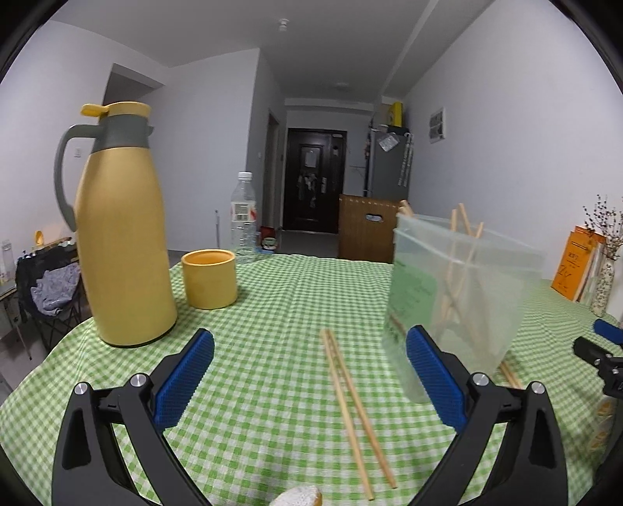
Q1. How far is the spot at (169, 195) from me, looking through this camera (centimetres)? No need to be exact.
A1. 261

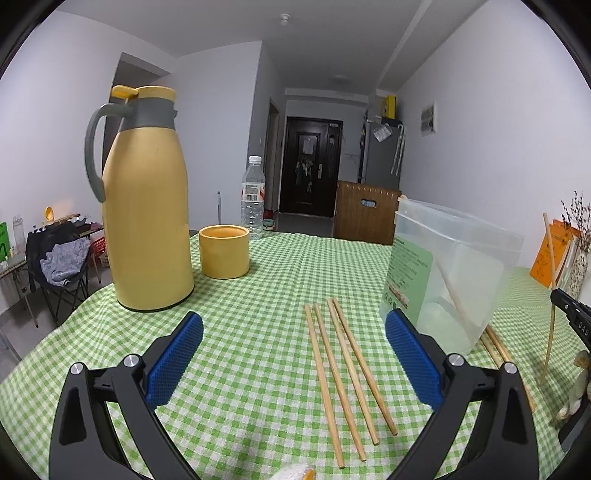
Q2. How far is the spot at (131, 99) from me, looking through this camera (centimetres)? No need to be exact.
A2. 19

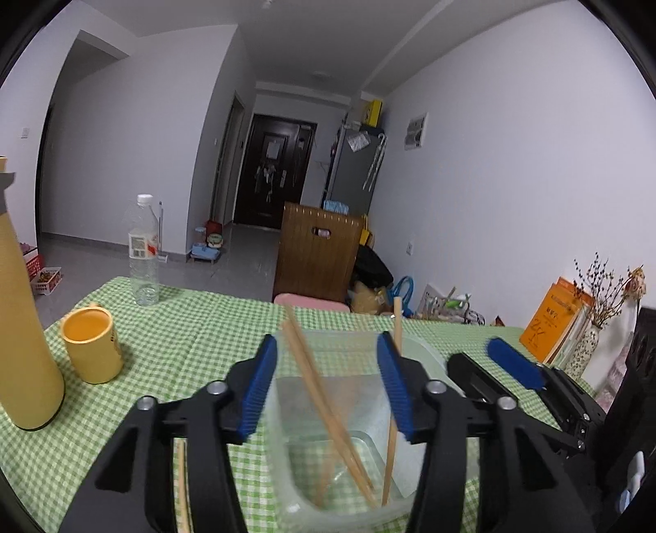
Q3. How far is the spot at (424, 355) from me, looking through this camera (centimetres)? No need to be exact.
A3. 21

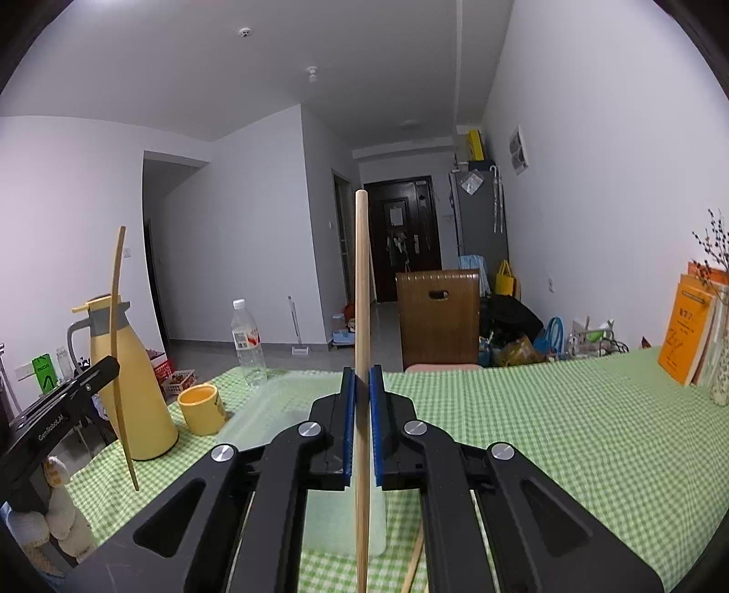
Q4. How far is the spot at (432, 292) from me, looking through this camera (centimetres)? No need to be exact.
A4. 127

